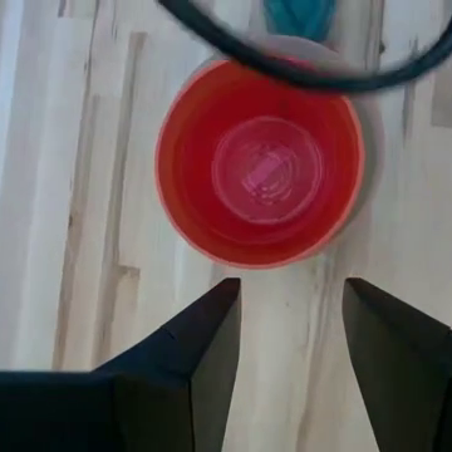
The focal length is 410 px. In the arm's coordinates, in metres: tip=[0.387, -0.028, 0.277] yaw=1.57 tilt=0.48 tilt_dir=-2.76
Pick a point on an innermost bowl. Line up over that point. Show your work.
Innermost bowl: at (261, 156)
Where the gripper would land: (321, 279)
Gap right in the image ≈ -0.046 m
Gap up in the image ≈ 0.104 m
Image right, in the arm's axes = (cos(yaw), sin(yaw)) = (cos(1.57), sin(1.57)) = (0.001, 1.000)
Image up, in the arm's axes = (-sin(yaw), cos(yaw)) = (-1.000, 0.001)
Move = gap right × image right + gap up × image up = -0.046 × (0.001, 1.000) + 0.104 × (-1.000, 0.001) = (-0.104, -0.046) m
New position = tip + move = (0.387, -0.028) + (-0.104, -0.046) = (0.283, -0.074) m
Length of the move = √((-0.104)² + (-0.046)²) = 0.114 m
Lined up before the move (within 0.02 m)? 0.114 ≥ 0.02, so no
